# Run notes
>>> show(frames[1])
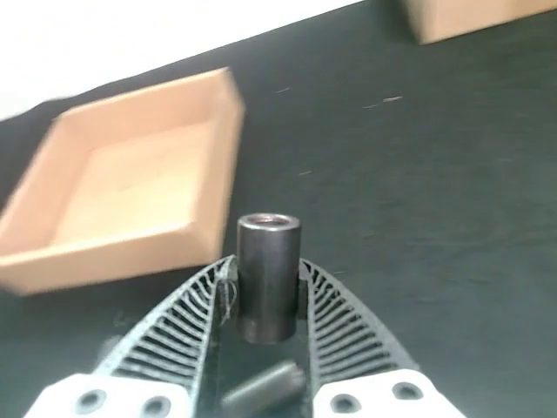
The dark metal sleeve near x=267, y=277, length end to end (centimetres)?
4.0 cm
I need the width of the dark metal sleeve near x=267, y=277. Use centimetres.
1.9 cm
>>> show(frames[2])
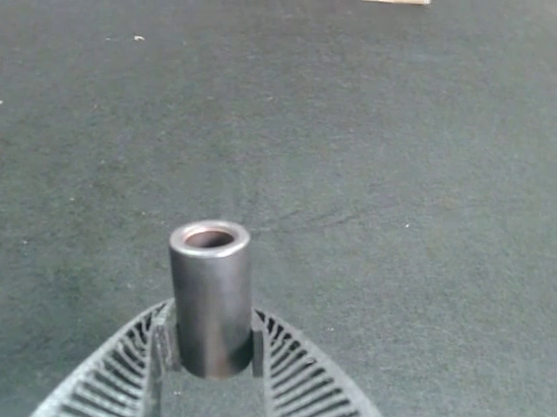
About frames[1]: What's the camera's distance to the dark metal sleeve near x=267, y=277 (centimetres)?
11.8 cm
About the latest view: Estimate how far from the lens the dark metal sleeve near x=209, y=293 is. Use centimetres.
11.0 cm
